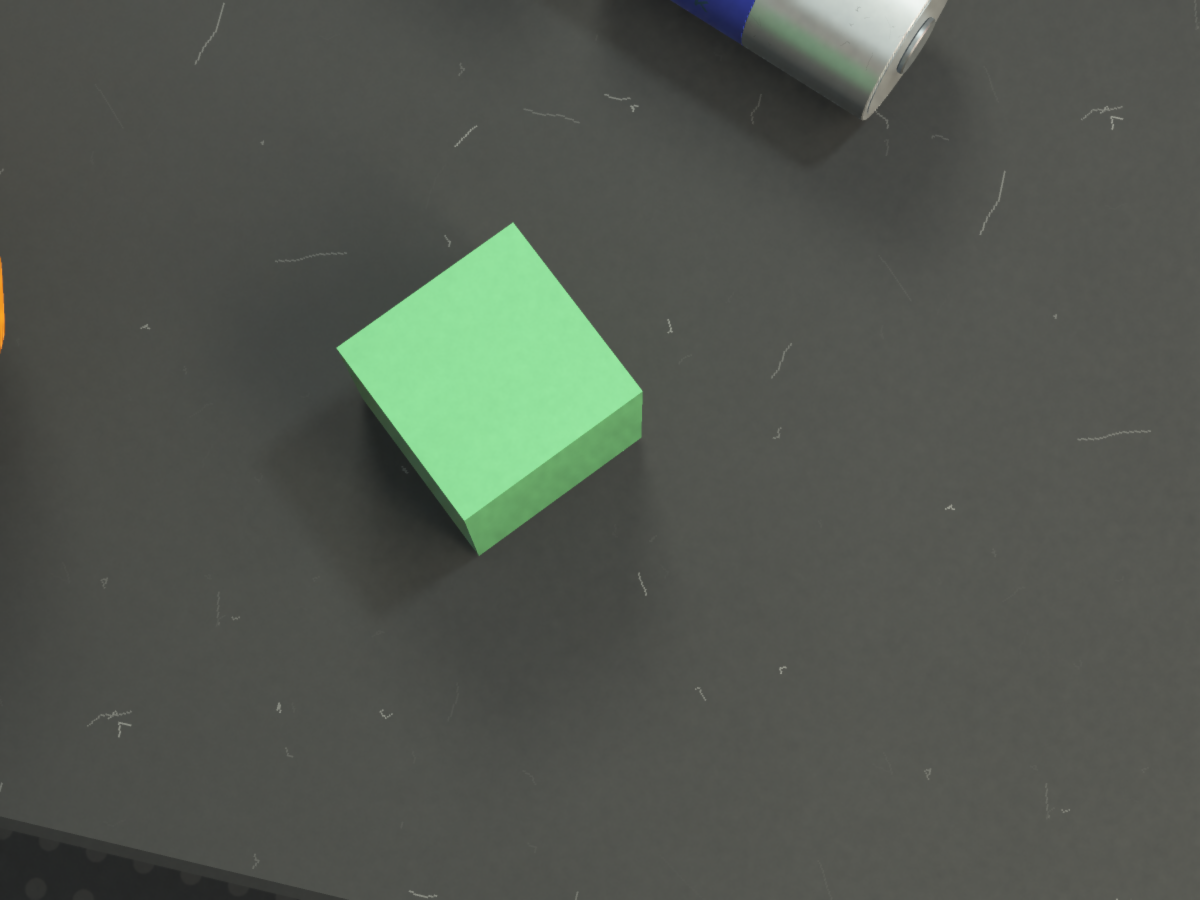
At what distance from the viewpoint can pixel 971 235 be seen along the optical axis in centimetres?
41.1

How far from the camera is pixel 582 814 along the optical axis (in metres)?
0.390

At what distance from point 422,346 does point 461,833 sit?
0.088m

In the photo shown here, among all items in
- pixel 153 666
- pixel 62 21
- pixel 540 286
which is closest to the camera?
pixel 540 286

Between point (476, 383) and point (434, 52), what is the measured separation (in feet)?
0.273

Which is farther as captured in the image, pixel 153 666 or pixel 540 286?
pixel 153 666

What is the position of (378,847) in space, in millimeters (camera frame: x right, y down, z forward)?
(-39, 70, 389)

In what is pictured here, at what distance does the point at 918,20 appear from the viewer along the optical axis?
1.273 feet

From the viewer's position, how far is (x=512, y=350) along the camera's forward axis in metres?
0.370

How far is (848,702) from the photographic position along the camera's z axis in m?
0.394

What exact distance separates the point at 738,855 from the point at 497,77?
0.152 metres

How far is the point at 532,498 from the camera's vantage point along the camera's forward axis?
386 mm

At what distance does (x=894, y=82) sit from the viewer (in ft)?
1.351

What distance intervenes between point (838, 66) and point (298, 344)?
0.111 metres

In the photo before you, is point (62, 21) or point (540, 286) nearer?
point (540, 286)

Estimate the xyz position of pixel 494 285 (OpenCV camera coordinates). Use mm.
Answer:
(-18, -28, 372)

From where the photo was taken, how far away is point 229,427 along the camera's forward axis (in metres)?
0.405

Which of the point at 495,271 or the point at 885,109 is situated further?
the point at 885,109

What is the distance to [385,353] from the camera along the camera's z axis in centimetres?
37.0

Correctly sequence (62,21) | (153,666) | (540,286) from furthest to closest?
(62,21)
(153,666)
(540,286)

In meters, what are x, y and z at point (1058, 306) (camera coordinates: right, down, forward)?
(0.085, -0.027, 0.408)

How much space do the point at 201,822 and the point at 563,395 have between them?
102 mm

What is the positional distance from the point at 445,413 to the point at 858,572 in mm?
84
